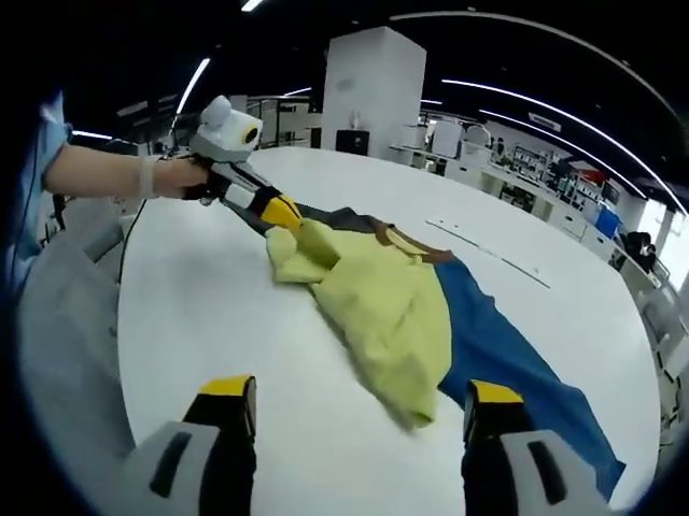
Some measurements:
[request] What distance is point <282, 106> from the camera at, in inches? Number only.
[reply] 175.0
[request] Estimate depth: point <174, 270>. Use inches. Number only.
[reply] 10.1
[request] the depth at point <276, 413>, in inches? Number only.
[reply] 5.5
[request] Along the viewing direction, how far away is point <425, 352>, in inches? Number only.
[reply] 7.3
[request] the depth at point <498, 402>, in inches? Number only.
[reply] 2.9
[request] How far is it from point <498, 402> over to point <282, 106>, in inches? Number only.
[reply] 258.7
[request] How far back from the lens is point <486, 217>, in inches? Number only.
[reply] 21.5
